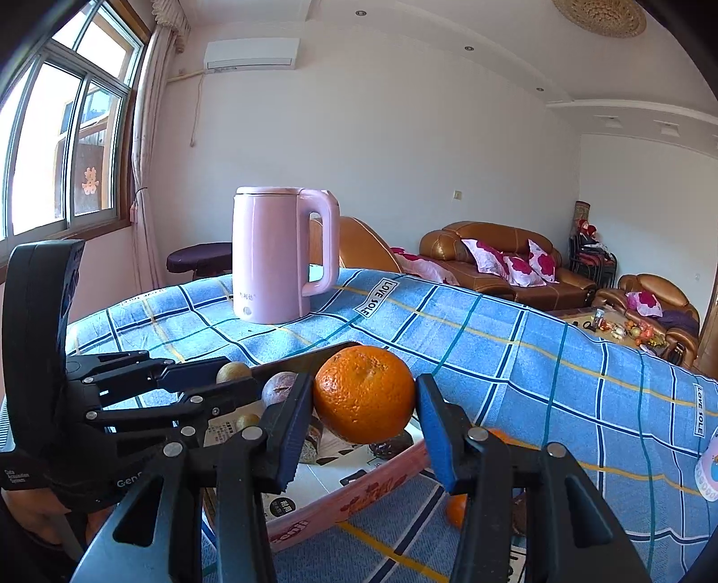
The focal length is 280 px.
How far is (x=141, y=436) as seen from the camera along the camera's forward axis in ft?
0.264

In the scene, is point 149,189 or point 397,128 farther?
point 397,128

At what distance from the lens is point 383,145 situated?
2.156 m

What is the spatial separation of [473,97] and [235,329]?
3.245 meters

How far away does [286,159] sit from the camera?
1969mm

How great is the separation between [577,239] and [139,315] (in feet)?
14.134

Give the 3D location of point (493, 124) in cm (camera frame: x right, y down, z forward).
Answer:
(147.9, -208.2, 233.5)

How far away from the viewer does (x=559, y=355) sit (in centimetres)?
31.1

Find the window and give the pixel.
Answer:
(67, 135)

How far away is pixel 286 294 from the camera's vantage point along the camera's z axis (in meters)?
0.424

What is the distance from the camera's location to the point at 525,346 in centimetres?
33.3

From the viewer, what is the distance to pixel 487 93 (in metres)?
2.167

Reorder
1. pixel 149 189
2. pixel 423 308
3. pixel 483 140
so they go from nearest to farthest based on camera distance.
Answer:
pixel 423 308
pixel 149 189
pixel 483 140

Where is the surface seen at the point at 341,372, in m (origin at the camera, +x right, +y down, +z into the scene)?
(-0.008, 0.026, 0.110)

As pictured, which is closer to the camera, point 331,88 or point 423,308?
point 423,308

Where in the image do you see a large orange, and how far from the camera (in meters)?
(364, 395), 0.103 meters

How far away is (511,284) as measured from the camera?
6.935 ft

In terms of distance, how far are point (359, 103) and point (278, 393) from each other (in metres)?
2.558

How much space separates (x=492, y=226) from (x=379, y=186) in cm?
126.9
